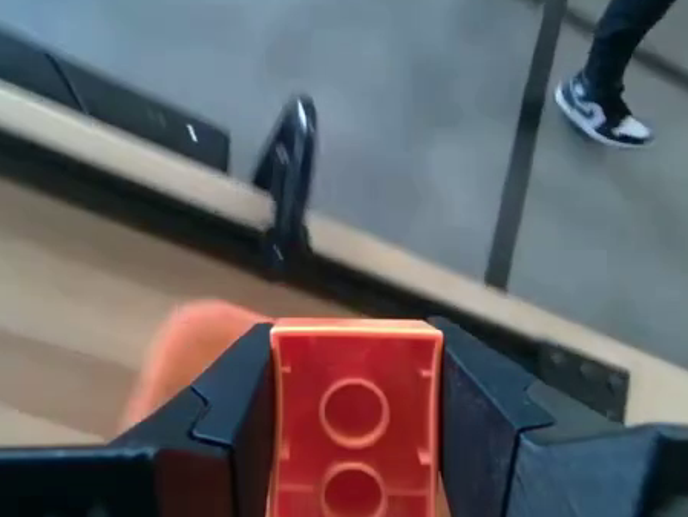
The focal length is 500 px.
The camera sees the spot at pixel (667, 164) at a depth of 171.3 centimeters.
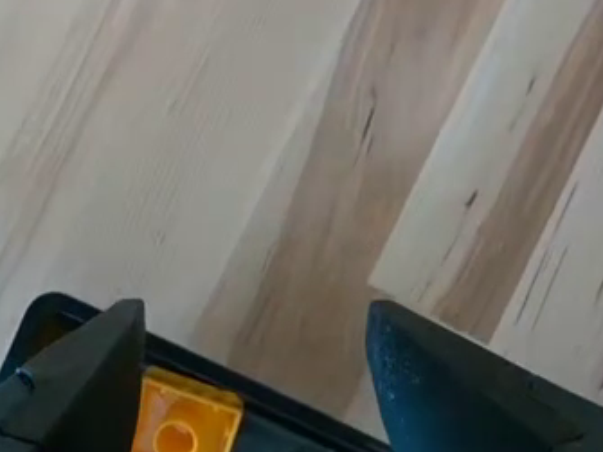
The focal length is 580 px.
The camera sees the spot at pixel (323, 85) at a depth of 20.5 centimeters.
